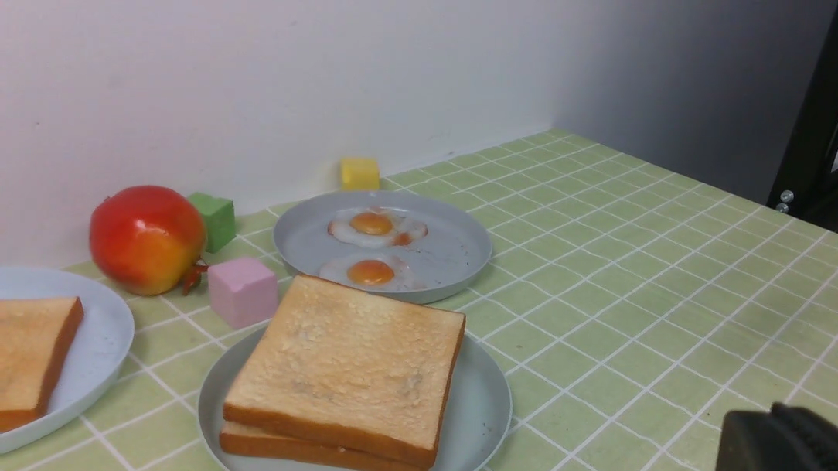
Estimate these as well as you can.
**Question:** So how long's the white orange-yolked fried egg at <369, 226>? Tell me briefly.
**Answer:** Best guess, 3.9 inches.

**Question:** I want the one farther from the camera, the white orange-yolked fried egg at <369, 226> or the toast at <39, 322>. Tell me briefly.
**Answer:** I'd go with the white orange-yolked fried egg.

